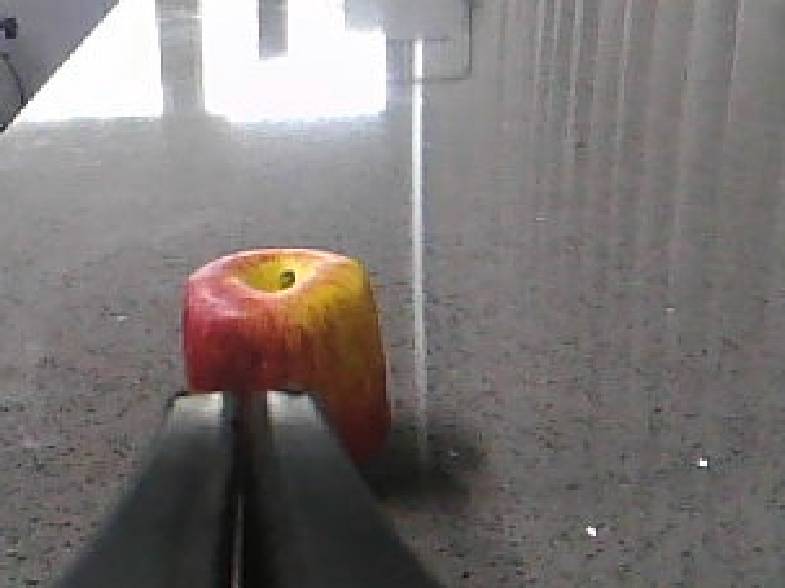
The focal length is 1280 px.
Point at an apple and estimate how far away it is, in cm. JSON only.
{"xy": [283, 348], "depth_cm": 37.7}
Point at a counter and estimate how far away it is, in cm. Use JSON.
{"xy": [661, 358], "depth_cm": 48.4}
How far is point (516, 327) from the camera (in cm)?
52.0
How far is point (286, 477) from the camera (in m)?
0.102
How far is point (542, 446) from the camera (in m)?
0.423
